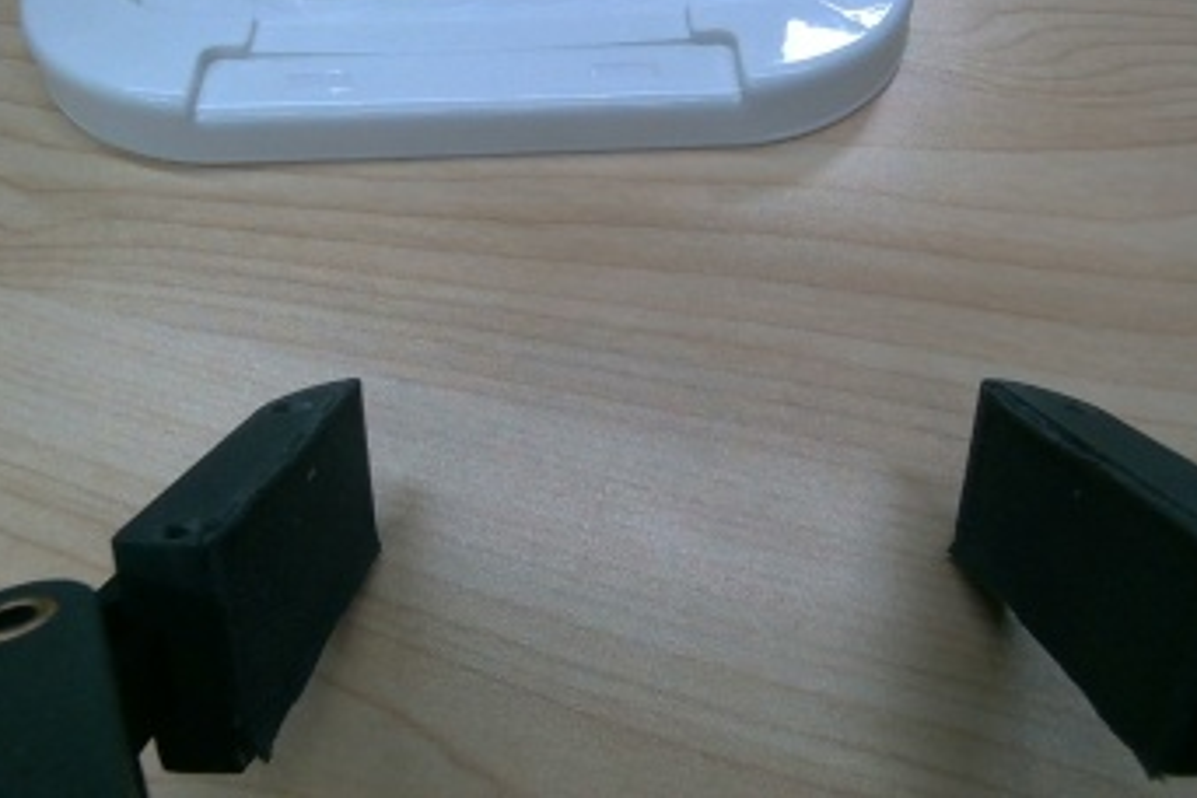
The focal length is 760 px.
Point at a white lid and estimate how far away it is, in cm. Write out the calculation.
Position in the image: (222, 57)
Edge pixels: (36, 59), (897, 59)
Apparent size = 897 - 36 = 861 px
True size ~ 15.2 cm
Distance from the camera = focal length * true size / apparent size = 760 * 15.2 / 861 = 13.4 cm
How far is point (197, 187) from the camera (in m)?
0.13
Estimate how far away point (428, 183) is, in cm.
13.3
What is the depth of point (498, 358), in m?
0.12
